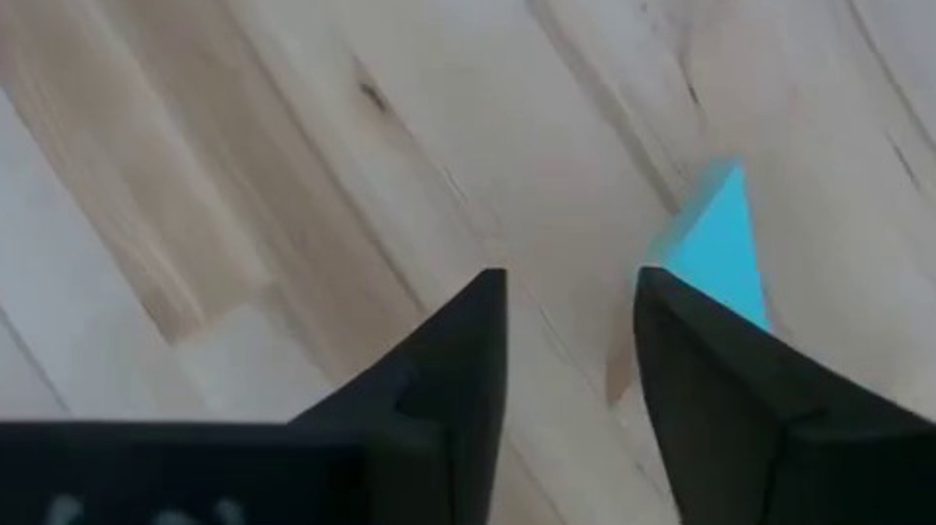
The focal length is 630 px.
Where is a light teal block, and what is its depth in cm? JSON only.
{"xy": [704, 250], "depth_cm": 17.4}
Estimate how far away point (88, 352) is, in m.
0.207
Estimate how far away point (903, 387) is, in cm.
18.1
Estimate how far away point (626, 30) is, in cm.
18.3
